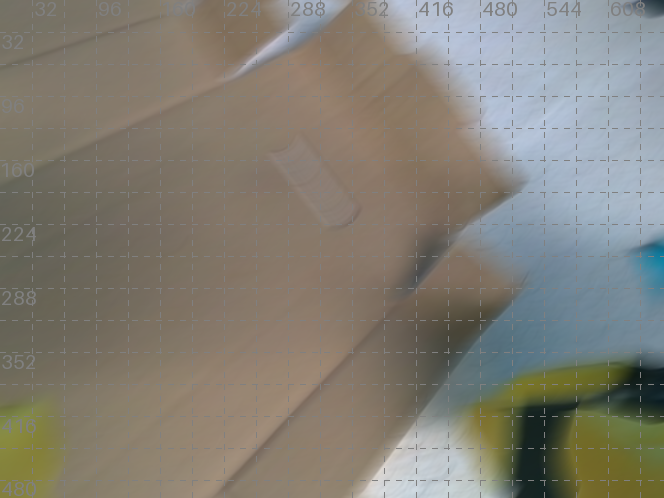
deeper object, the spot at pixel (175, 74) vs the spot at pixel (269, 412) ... spot at pixel (175, 74)
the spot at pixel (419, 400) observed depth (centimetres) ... 29.3
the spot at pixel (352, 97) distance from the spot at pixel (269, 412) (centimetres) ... 19.9
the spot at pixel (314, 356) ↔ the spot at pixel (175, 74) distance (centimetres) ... 17.2
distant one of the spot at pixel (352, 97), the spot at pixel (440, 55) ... spot at pixel (440, 55)
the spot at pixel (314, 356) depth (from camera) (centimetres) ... 27.1
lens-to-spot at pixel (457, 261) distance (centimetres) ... 29.6
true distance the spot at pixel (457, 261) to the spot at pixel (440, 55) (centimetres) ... 20.8
